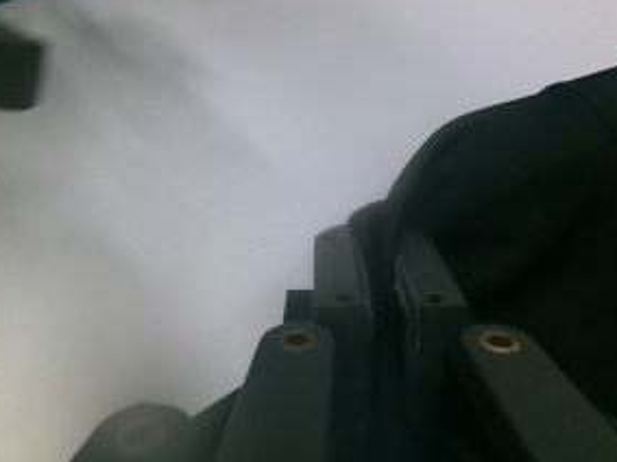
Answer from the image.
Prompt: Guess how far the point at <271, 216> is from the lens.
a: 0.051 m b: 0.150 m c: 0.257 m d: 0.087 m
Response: b

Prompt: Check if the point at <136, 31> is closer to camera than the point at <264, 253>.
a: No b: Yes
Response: a

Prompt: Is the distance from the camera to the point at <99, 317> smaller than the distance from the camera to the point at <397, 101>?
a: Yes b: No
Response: a

